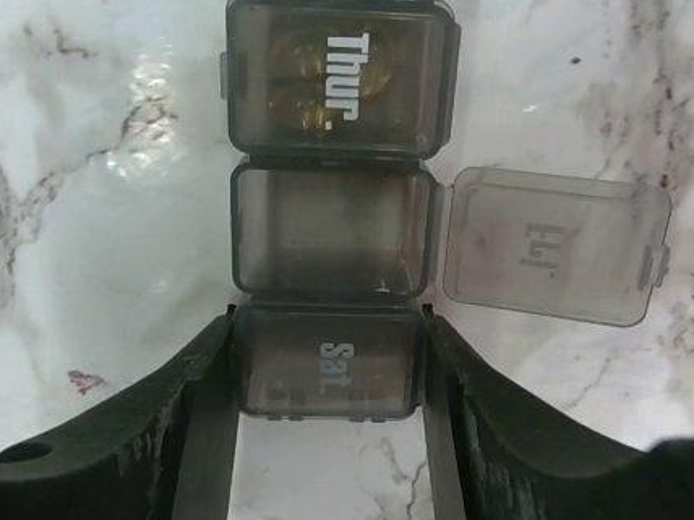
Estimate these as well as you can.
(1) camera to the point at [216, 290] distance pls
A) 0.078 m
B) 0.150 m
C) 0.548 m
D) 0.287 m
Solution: B
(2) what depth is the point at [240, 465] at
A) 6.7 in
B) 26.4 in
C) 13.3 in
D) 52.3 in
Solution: A
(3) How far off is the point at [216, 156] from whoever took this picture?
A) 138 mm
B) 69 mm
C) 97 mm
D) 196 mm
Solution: A
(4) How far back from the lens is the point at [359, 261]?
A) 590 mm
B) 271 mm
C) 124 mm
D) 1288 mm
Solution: C
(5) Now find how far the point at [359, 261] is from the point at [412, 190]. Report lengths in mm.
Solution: 18 mm
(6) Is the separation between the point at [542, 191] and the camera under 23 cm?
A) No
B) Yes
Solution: B
